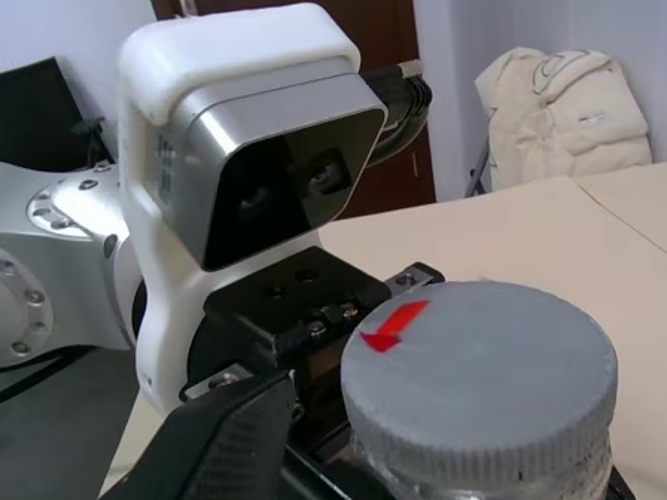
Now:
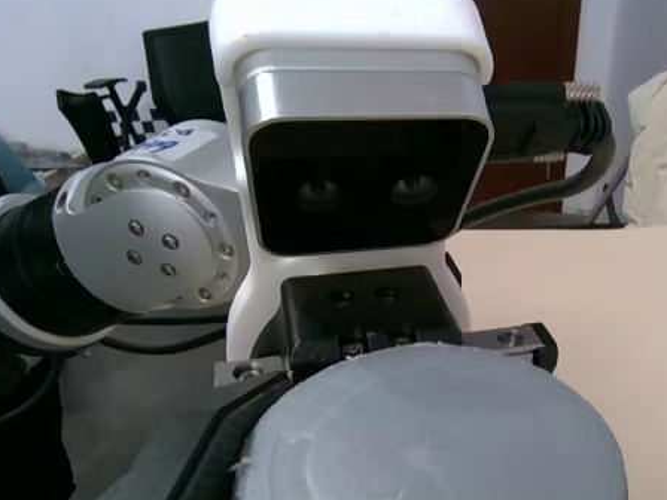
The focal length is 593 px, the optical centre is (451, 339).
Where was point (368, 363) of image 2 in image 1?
moved
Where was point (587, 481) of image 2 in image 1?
moved
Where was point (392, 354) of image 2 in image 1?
moved
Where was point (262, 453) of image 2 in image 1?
moved
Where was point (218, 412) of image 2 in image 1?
on the gripper
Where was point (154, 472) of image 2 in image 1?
on the gripper
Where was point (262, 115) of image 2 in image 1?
moved
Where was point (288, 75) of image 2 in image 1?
moved
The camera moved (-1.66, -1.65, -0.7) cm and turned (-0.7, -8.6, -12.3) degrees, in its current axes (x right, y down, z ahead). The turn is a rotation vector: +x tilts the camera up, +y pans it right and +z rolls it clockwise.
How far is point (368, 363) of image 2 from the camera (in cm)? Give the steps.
Same point in image 1: it moved, so can't triangulate
Depth by eye ≈ 8.5 cm
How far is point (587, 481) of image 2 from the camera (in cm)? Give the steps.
Same point in image 1: it moved, so can't triangulate
Depth by eye ≈ 6.8 cm
